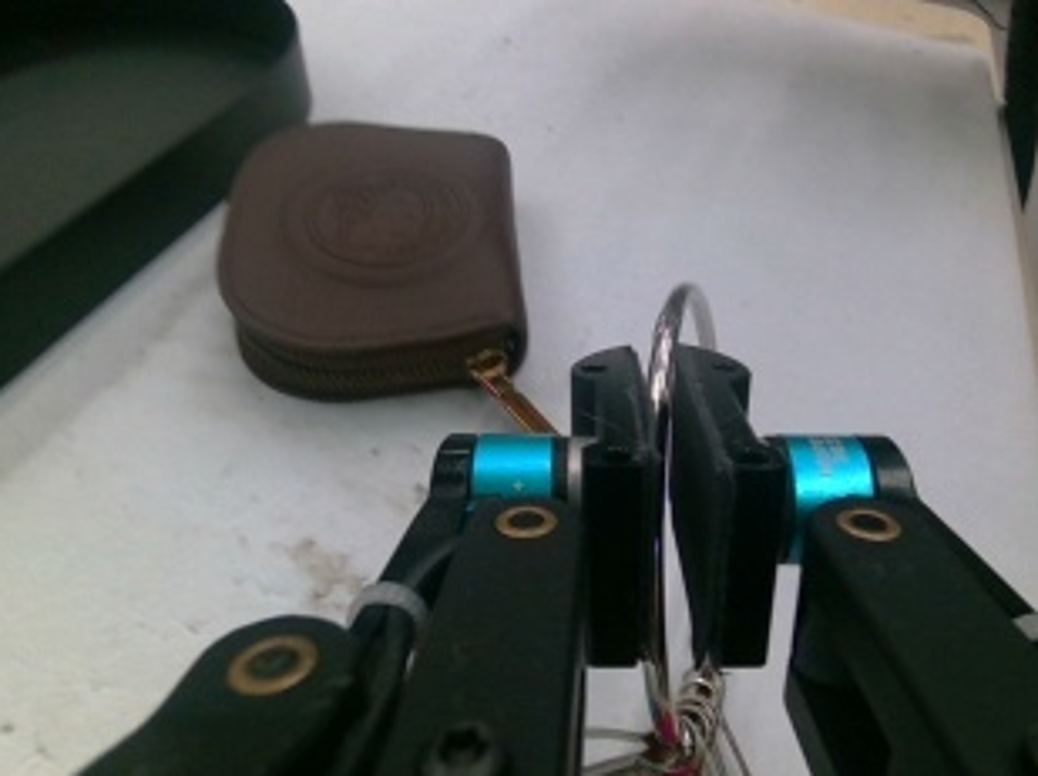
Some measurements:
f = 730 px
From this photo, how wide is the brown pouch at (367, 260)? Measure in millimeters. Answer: 83 millimeters.
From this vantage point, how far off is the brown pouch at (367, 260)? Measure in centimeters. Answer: 20.4 centimeters.
